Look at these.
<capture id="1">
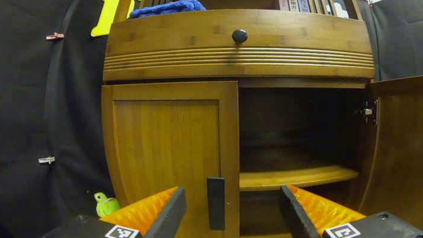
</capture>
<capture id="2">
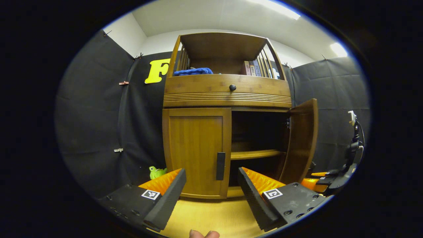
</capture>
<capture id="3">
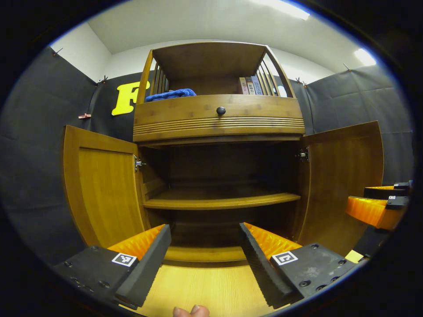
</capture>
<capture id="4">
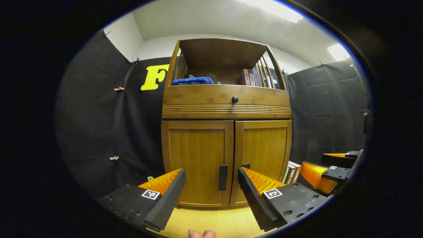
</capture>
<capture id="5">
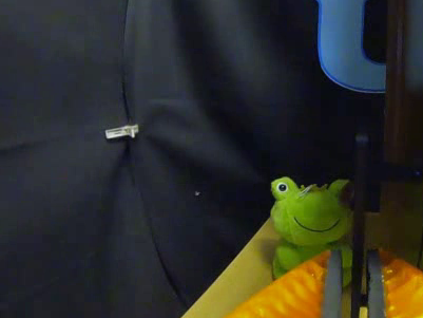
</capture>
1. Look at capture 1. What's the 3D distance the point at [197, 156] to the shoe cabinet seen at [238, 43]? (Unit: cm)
24.1
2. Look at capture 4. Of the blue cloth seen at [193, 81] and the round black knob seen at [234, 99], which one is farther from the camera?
blue cloth
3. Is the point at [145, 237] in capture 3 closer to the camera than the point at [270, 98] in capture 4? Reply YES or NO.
YES
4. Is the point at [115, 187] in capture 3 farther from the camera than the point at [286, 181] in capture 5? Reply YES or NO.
NO
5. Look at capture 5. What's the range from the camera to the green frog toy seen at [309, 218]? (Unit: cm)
52.9
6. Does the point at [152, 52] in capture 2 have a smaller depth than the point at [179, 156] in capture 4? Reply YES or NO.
NO
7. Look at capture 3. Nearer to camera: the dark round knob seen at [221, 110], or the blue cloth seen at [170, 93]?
dark round knob
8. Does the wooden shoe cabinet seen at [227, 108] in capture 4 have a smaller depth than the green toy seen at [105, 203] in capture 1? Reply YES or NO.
YES
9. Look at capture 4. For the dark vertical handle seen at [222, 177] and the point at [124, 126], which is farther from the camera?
point at [124, 126]
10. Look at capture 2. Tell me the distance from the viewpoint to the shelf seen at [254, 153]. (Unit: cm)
41.5
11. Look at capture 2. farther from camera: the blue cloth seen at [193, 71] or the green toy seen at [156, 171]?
green toy
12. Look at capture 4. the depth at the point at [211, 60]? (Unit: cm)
70.7
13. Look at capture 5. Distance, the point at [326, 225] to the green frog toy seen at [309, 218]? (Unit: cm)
3.3
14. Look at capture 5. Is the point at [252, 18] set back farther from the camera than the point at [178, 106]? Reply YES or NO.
NO
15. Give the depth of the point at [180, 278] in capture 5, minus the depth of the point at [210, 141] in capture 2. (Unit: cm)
71.2
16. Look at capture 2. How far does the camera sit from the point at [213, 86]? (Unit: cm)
39.6
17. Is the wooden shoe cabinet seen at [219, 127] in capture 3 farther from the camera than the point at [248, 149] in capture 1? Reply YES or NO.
NO
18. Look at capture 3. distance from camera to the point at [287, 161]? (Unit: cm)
49.0
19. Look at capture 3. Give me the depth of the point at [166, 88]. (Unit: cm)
73.3
